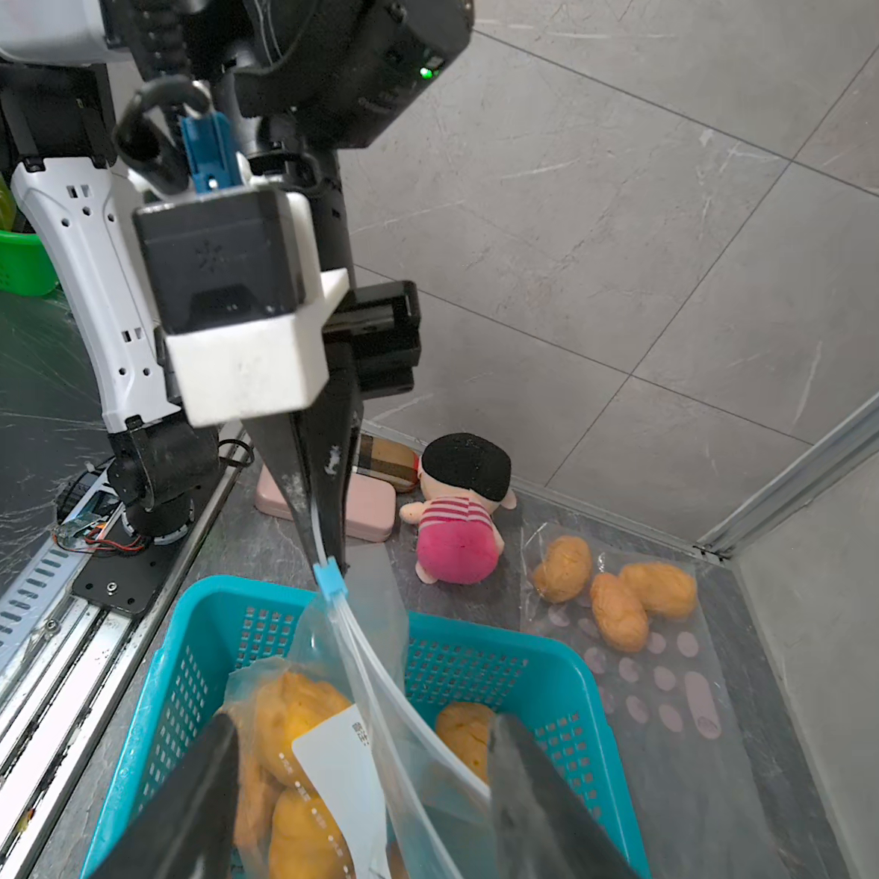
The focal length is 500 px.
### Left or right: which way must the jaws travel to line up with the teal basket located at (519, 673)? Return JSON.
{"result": "right"}

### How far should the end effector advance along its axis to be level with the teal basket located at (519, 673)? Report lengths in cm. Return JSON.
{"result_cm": 25.8}

